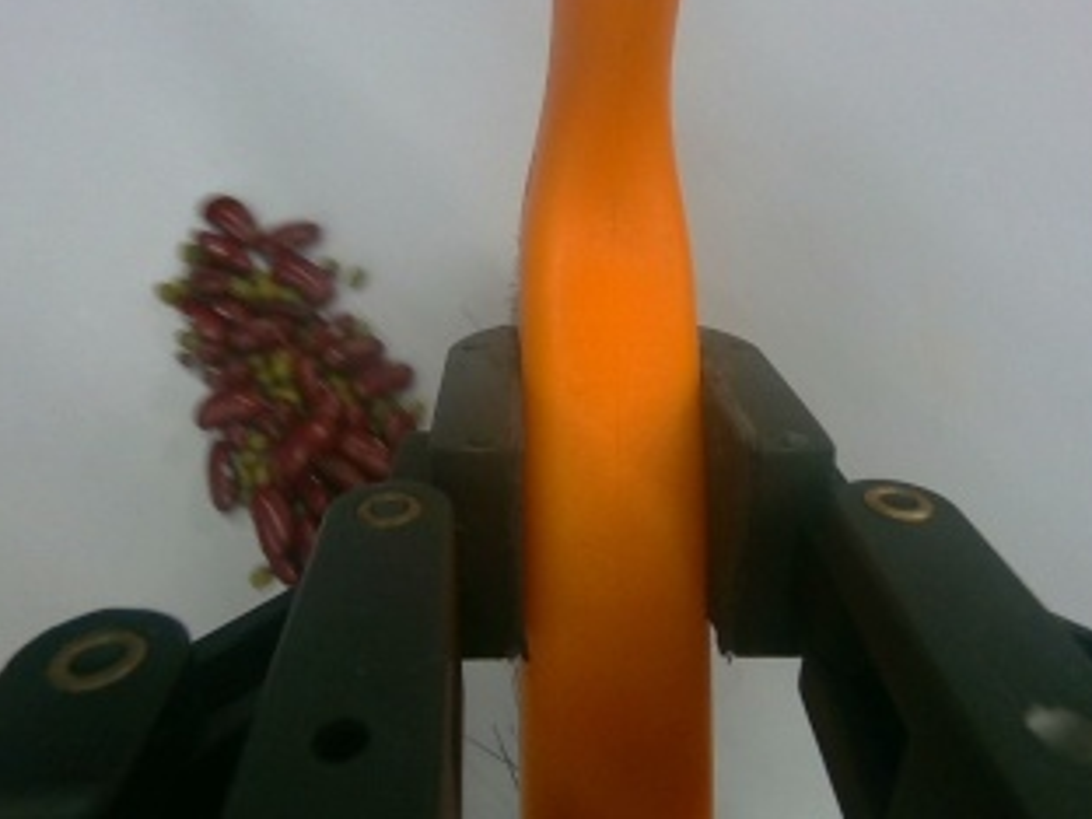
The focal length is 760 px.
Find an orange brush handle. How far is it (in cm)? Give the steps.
Location: (617, 719)
Opposite edges: (526, 399), (698, 399)
Size in pixels = 698 − 526 = 172 px
Physical size ≈ 1.8 cm
Distance = focal length × physical size / size in pixels = 760 × 1.8 / 172 = 8.0 cm
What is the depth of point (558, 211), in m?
0.078
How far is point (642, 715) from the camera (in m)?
0.080
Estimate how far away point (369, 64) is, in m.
0.199
